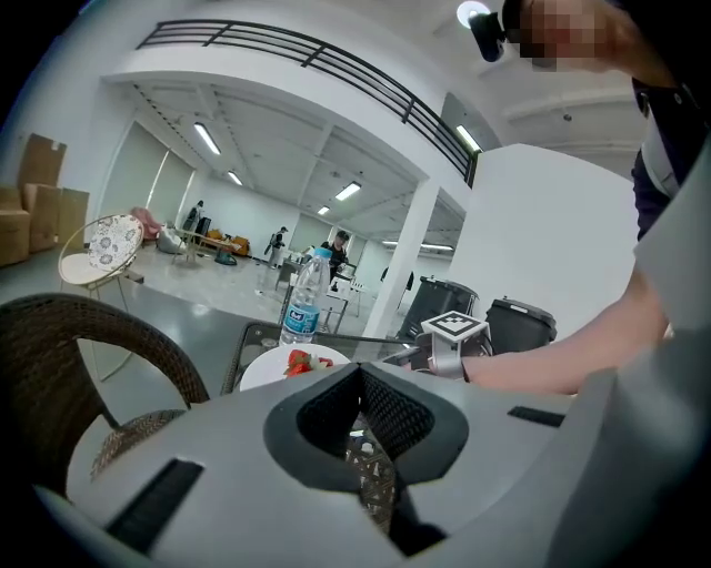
Depth reading at the plate near (267, 365)?
0.7 ft
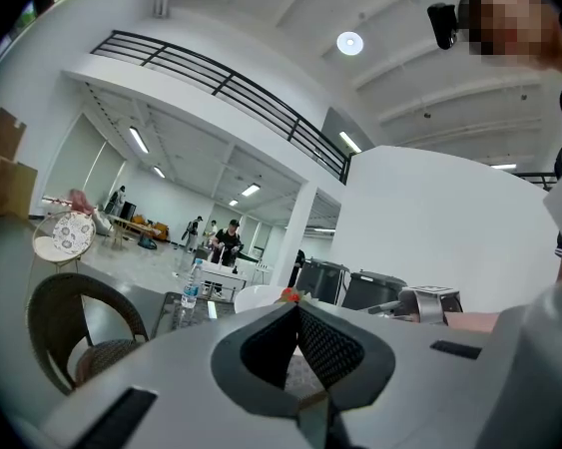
Depth reading at the spot at (356, 121)?
10.6 ft
